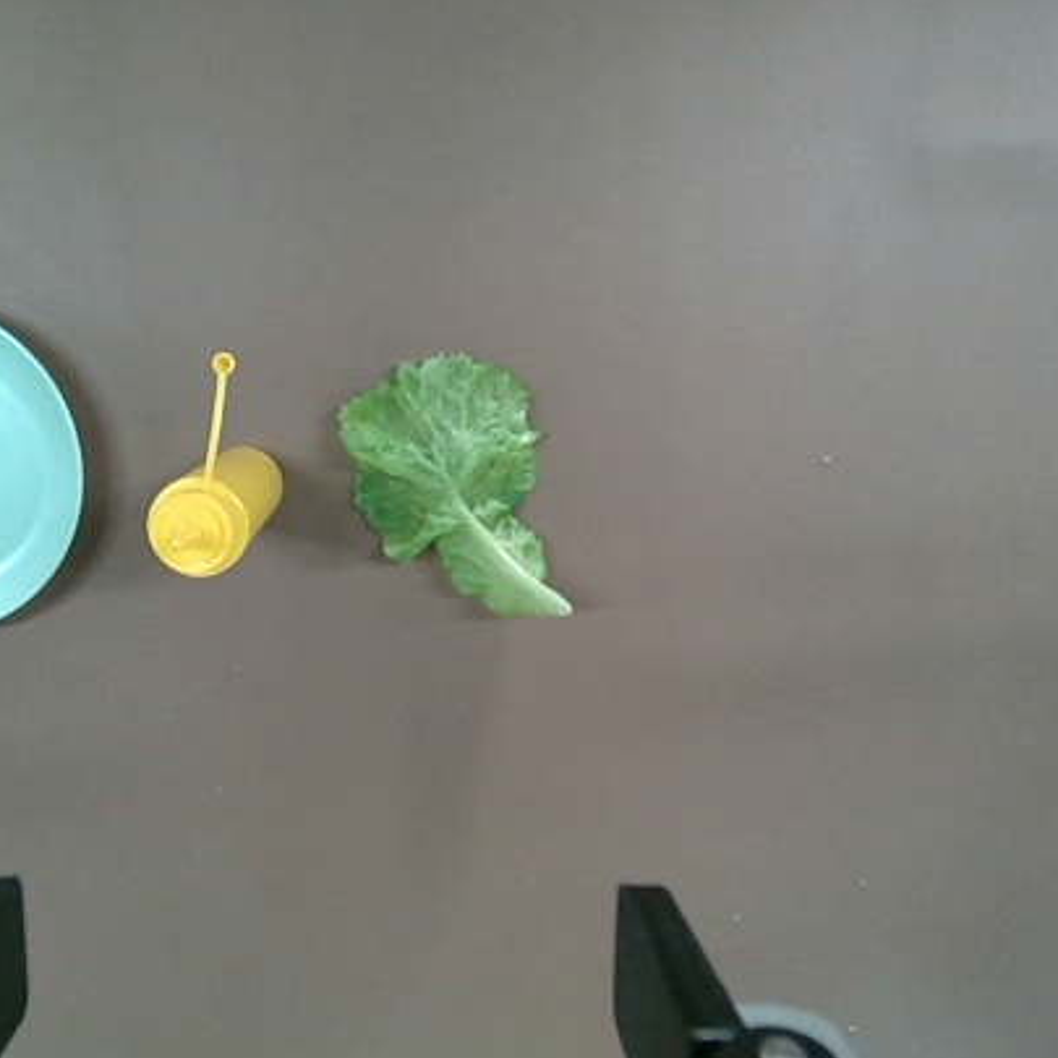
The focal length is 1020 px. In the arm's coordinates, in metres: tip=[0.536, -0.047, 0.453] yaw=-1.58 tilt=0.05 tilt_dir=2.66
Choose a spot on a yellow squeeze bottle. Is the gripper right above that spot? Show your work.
Yellow squeeze bottle: pixel (212, 510)
Going straight down, the gripper lands at: (386, 519)
Offset right in the picture ≈ -0.076 m
Offset up in the picture ≈ 0.025 m
Picture right, in the arm's axes = (cos(yaw), sin(yaw)) = (cos(-1.58), sin(-1.58)) = (-0.009, -1.000)
Picture up, in the arm's axes = (-sin(yaw), cos(yaw)) = (1.000, -0.009)
Move = offset right * picture right + offset up * picture up = -0.076 * (-0.009, -1.000) + 0.025 * (1.000, -0.009) = (0.026, 0.076) m
New position = tip + move = (0.536, -0.047) + (0.026, 0.076) = (0.562, 0.029) m
Distance to move = sqrt(0.026^2 + 0.076^2) = 0.080 m
Lined up (within 0.02 m)? 0.080 >= 0.02, so no
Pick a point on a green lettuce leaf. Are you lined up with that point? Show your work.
Green lettuce leaf: pixel (437, 437)
Going straight down, the gripper lands at: (386, 519)
Offset right in the picture ≈ 0.030 m
Offset up in the picture ≈ 0.049 m
Picture right, in the arm's axes = (cos(yaw), sin(yaw)) = (cos(-1.58), sin(-1.58)) = (-0.009, -1.000)
Picture up, in the arm's axes = (-sin(yaw), cos(yaw)) = (1.000, -0.009)
Move = offset right * picture right + offset up * picture up = 0.030 * (-0.009, -1.000) + 0.049 * (1.000, -0.009) = (0.049, -0.030) m
New position = tip + move = (0.536, -0.047) + (0.049, -0.030) = (0.585, -0.077) m
Distance to move = sqrt(0.049^2 + (-0.030)^2) = 0.057 m
Lined up (within 0.02 m)? 0.057 >= 0.02, so no
